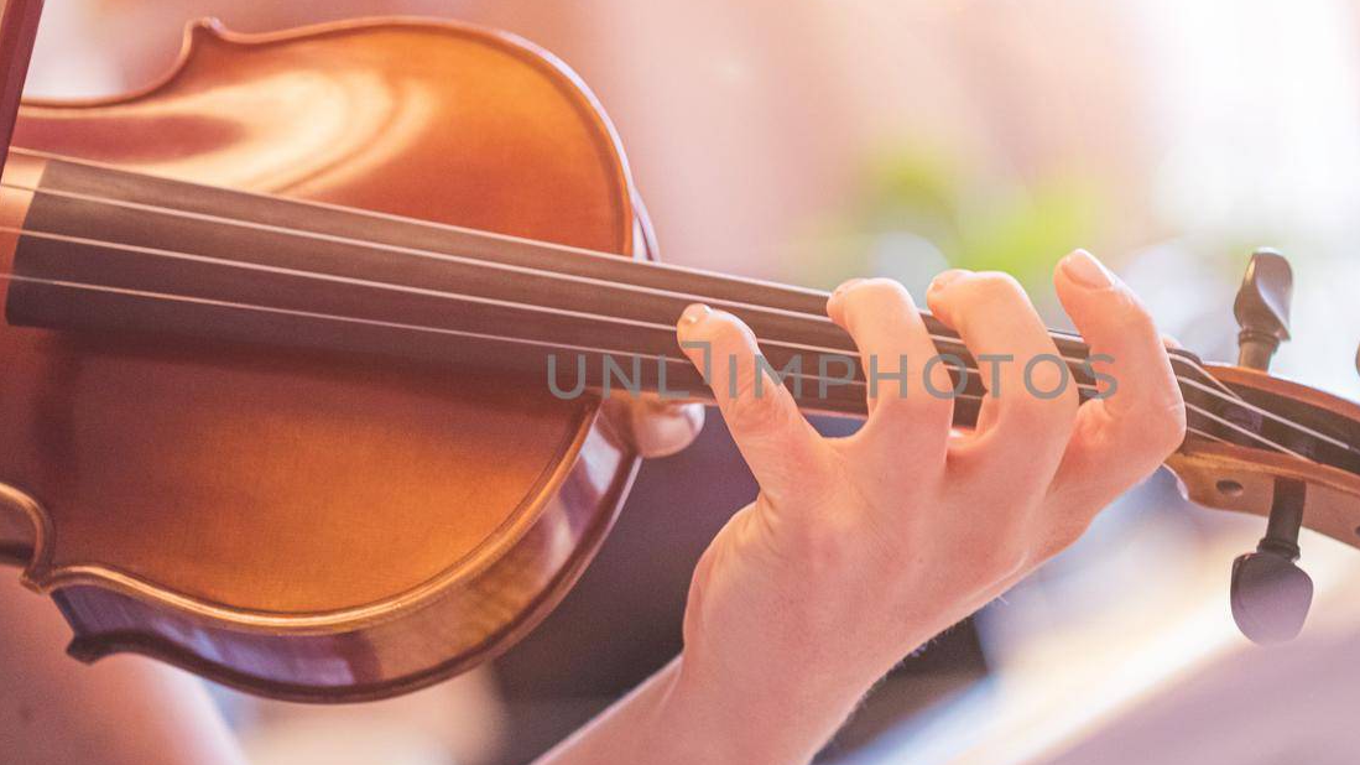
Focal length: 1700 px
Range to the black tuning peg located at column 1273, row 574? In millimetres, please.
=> about 369 mm
